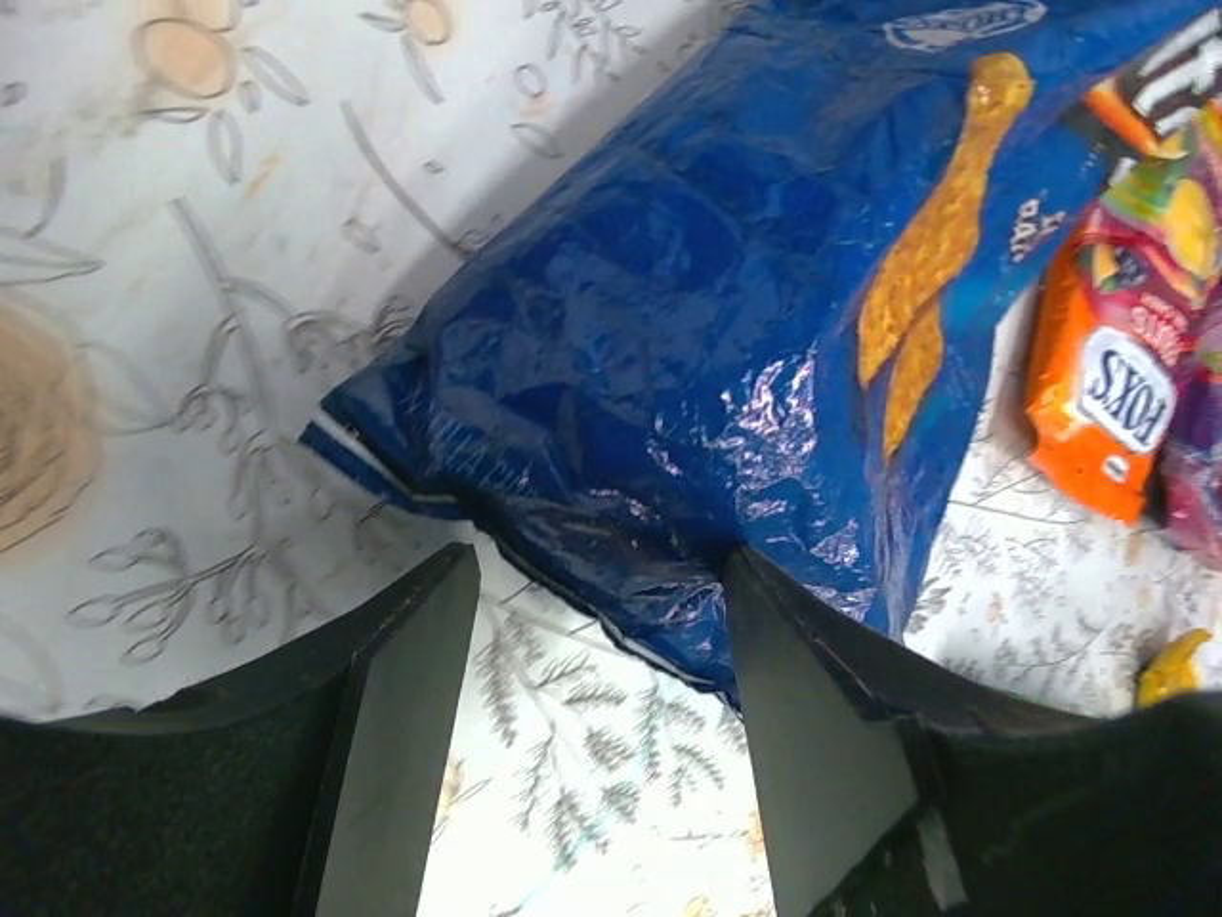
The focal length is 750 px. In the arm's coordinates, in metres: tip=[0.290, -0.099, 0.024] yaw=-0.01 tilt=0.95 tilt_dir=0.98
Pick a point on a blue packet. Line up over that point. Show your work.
Blue packet: at (655, 381)
Where the gripper would land: (596, 562)
Gap right in the image ~ -0.008 m (as if seen from straight overhead; perspective puts the point's pixel right of the landing spot)
Gap up in the image ~ 0.037 m
Image right, in the arm's axes = (cos(yaw), sin(yaw)) = (cos(-0.01), sin(-0.01)) = (1.000, -0.010)
Image up, in the arm's axes = (-sin(yaw), cos(yaw)) = (0.010, 1.000)
Move = gap right * image right + gap up * image up = -0.008 * (1.000, -0.010) + 0.037 * (0.010, 1.000) = (-0.008, 0.037) m
Goal = tip + move = (0.290, -0.099) + (-0.008, 0.037) = (0.282, -0.062) m
Length of the move = sqrt((-0.008)**2 + 0.037**2) = 0.038 m
Lined up already (within 0.02 m)? 0.038 >= 0.02, so no
